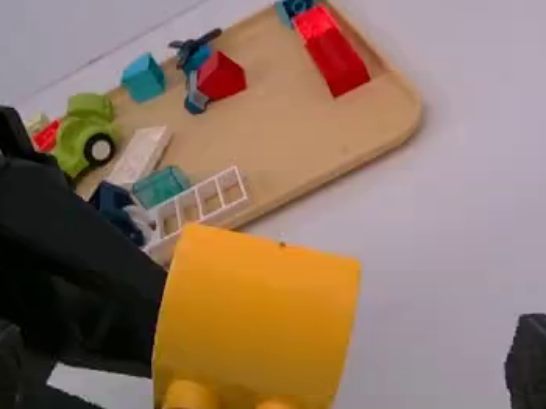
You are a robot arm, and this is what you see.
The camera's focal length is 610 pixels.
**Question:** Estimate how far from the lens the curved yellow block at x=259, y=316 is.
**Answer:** 10 centimetres.

